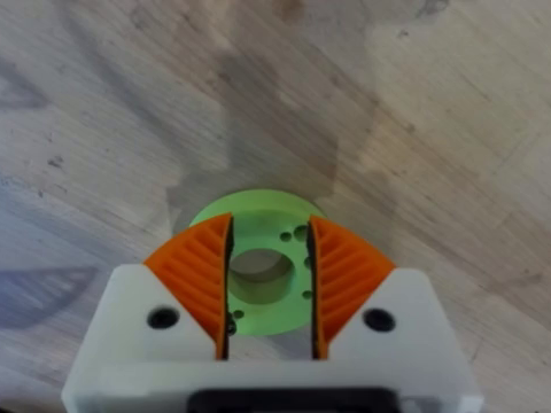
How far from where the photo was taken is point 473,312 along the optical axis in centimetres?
27.3

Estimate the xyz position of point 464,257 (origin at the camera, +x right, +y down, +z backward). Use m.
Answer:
(0.110, 0.030, -0.250)

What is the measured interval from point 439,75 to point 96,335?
17.9 centimetres

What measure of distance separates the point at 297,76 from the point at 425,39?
0.058m

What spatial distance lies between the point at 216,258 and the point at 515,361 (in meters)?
0.246

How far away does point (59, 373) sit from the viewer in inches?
10.95

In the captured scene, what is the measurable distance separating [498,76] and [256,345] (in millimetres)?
206

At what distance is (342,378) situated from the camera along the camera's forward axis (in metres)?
0.117

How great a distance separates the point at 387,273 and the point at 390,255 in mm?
83

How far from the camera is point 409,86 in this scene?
0.649 ft

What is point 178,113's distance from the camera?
19.6 centimetres

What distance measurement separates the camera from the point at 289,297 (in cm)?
22.7

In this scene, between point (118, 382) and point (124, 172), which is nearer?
point (118, 382)

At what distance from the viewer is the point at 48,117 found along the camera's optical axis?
0.632ft

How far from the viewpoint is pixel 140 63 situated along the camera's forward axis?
0.184 m

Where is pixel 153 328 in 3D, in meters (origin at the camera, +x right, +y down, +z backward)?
(-0.040, 0.040, -0.136)

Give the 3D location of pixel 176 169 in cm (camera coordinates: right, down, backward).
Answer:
(-5.0, -1.9, -21.0)

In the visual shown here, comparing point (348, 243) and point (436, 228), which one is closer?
point (348, 243)

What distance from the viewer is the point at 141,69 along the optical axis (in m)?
0.185

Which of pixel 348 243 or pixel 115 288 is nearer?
pixel 115 288

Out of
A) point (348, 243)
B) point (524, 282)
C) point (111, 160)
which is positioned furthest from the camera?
point (524, 282)

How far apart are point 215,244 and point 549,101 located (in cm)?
17.3

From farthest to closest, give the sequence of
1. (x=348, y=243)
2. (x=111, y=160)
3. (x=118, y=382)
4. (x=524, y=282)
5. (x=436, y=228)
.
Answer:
1. (x=524, y=282)
2. (x=436, y=228)
3. (x=111, y=160)
4. (x=348, y=243)
5. (x=118, y=382)
